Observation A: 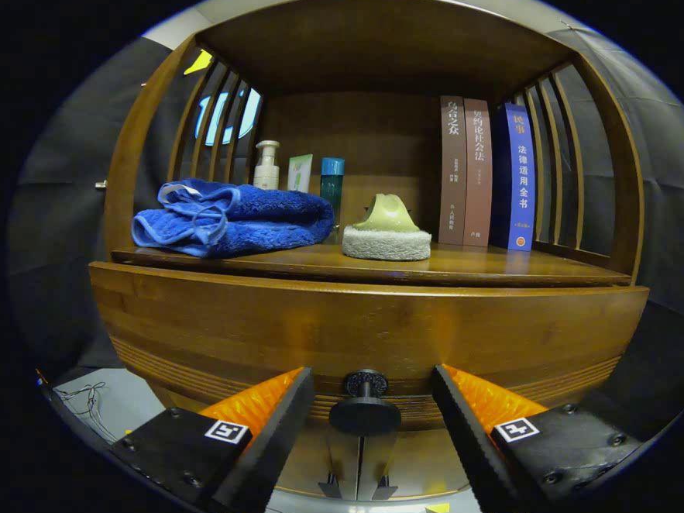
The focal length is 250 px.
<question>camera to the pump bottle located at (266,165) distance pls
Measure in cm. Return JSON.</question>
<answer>{"answer_cm": 39.9}</answer>
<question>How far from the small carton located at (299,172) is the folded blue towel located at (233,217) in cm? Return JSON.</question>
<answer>{"answer_cm": 24.4}</answer>
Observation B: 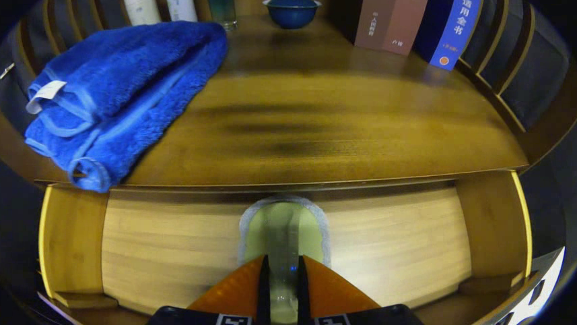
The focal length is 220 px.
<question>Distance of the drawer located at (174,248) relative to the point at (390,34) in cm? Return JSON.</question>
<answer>{"answer_cm": 37.0}</answer>
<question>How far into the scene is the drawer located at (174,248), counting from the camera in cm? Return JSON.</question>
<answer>{"answer_cm": 19.8}</answer>
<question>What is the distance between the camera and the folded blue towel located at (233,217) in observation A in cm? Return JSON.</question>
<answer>{"answer_cm": 19.3}</answer>
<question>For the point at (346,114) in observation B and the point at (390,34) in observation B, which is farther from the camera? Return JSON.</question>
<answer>{"answer": "point at (390,34) in observation B"}</answer>
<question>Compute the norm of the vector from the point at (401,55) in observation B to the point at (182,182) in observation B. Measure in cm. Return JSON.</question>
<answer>{"answer_cm": 28.5}</answer>
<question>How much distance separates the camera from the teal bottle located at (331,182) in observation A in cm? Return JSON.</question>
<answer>{"answer_cm": 39.4}</answer>
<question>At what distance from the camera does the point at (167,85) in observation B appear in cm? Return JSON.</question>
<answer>{"answer_cm": 13.8}</answer>
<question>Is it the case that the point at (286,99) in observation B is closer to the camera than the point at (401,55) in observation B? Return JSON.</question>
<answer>{"answer": true}</answer>
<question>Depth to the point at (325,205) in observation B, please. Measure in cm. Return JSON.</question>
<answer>{"answer_cm": 22.1}</answer>
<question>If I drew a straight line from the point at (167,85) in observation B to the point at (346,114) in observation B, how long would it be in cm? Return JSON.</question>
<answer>{"answer_cm": 13.6}</answer>
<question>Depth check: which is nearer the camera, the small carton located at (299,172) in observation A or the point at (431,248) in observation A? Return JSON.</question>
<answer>{"answer": "point at (431,248) in observation A"}</answer>
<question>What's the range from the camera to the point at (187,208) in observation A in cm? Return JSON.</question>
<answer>{"answer_cm": 20.5}</answer>
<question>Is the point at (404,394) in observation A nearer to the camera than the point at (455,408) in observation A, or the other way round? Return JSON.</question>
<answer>{"answer": "point at (455,408) in observation A"}</answer>
